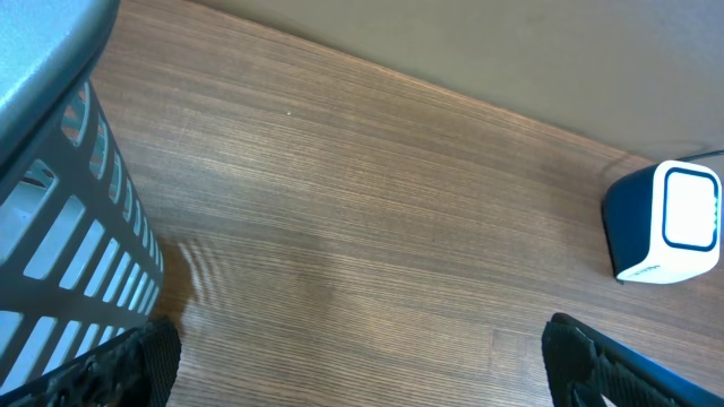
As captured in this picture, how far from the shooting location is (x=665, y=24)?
0.345m

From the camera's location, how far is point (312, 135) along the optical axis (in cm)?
39.6

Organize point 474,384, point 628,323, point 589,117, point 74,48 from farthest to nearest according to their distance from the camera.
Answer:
point 589,117 > point 628,323 > point 474,384 > point 74,48

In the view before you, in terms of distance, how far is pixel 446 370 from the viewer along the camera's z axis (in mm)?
336

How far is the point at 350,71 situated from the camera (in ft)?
1.444

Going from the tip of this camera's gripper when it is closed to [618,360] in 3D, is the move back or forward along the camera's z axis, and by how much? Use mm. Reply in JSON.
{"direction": "back", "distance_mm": 26}

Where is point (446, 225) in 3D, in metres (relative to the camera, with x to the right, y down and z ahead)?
(0.088, 0.022, 0.392)

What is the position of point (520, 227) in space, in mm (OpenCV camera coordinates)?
(178, 26, 414)

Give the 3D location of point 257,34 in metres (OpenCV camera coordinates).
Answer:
(-0.125, -0.200, 0.429)

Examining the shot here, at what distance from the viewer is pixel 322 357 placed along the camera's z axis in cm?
31.5

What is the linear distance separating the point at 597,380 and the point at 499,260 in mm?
332

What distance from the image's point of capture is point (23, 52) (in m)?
0.077

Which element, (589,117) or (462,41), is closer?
(462,41)

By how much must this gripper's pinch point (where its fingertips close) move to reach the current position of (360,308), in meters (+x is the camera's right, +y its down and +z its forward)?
(-0.002, 0.062, 0.244)

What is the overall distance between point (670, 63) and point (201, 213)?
497 millimetres

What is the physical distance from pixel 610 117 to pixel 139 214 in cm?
52.1

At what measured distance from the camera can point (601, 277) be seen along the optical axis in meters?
0.414

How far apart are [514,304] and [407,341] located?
12.3 centimetres

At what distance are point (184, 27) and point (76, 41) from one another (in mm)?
390

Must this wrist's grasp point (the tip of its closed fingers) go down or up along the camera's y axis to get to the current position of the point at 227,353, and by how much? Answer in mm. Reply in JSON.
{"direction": "down", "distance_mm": 88}

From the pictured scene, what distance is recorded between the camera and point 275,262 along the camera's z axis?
33.6cm

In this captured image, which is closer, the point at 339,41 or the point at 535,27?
the point at 535,27

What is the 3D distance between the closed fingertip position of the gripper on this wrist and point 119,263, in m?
0.152

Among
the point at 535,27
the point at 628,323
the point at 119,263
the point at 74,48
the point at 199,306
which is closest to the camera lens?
the point at 74,48

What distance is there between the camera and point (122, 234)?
178mm

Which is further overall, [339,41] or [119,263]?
[339,41]

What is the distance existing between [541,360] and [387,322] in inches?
6.35
